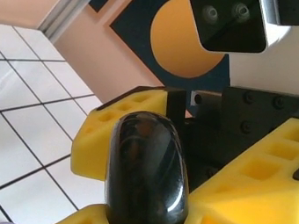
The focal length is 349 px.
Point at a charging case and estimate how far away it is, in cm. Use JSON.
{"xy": [145, 202], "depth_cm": 7.7}
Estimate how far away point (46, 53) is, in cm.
72.2
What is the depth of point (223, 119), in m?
0.19
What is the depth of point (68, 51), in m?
0.85
